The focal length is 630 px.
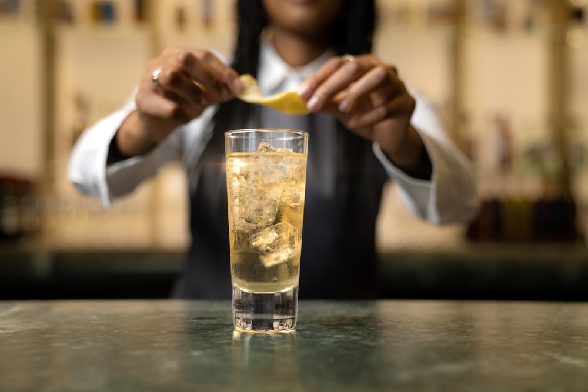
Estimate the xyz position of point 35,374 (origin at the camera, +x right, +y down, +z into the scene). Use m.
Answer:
(-0.19, 0.13, 0.47)

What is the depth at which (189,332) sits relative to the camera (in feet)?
2.19

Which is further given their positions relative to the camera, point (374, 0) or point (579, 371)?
point (374, 0)

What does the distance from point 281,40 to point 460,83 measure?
2021 millimetres

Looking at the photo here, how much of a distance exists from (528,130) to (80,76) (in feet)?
7.99

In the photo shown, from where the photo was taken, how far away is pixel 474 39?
3.44m

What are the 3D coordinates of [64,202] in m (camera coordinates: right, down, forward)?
(-1.22, 0.03, 3.36)

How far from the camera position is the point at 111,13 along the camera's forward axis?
340cm

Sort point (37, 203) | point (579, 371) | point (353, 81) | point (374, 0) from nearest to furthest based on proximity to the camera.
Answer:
point (579, 371) → point (353, 81) → point (374, 0) → point (37, 203)

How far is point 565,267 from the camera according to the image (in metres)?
2.13

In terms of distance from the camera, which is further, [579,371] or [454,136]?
[454,136]

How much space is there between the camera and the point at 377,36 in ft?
11.0

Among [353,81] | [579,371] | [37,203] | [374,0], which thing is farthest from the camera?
[37,203]

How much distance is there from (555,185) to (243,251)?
108 inches

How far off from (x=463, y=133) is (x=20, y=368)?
293cm

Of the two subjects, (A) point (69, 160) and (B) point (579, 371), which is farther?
(A) point (69, 160)

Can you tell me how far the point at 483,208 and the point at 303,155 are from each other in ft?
7.67

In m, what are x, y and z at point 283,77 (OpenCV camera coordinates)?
(-0.03, -0.31, 1.66)

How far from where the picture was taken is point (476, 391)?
1.40 feet

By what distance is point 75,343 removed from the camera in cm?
60

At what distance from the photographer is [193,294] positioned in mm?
1584

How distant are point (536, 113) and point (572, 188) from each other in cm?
49

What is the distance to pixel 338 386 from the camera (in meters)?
0.43
